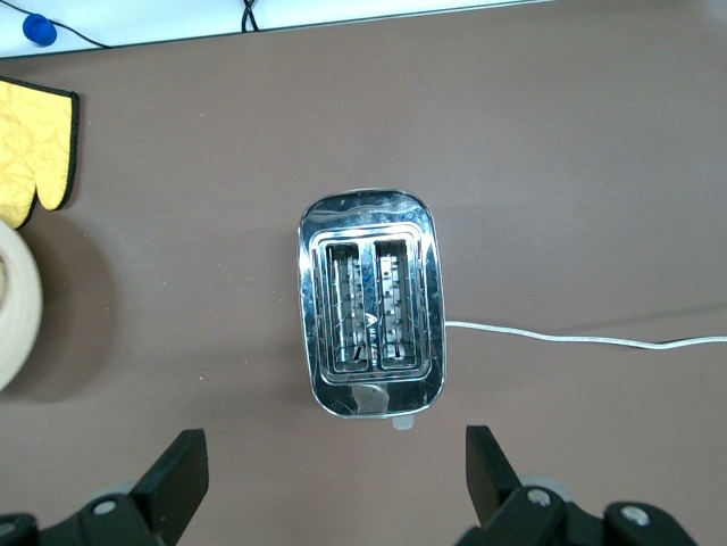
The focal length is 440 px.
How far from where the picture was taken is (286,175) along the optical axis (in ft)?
2.18

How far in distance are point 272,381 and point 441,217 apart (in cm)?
35.5

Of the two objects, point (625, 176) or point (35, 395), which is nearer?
point (625, 176)

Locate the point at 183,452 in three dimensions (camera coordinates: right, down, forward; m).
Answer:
(-0.055, 0.053, 0.131)

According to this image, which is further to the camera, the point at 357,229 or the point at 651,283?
the point at 651,283

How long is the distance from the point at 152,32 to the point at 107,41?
0.07m

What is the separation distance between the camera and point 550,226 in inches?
25.47

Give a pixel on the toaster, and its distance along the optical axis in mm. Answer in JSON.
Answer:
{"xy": [373, 305], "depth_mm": 475}

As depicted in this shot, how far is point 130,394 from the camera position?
67.6 cm

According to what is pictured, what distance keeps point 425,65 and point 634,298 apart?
463 mm

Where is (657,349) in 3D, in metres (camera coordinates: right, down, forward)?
(0.428, 0.110, 0.641)

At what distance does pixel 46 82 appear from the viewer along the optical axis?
2.226 ft

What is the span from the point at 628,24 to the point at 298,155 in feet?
1.72

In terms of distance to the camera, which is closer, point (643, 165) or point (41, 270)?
point (643, 165)

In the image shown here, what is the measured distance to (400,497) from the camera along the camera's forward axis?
0.66m

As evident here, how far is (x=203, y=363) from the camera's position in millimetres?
671

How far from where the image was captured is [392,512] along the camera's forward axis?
2.172 ft

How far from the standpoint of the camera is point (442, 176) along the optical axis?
654 millimetres
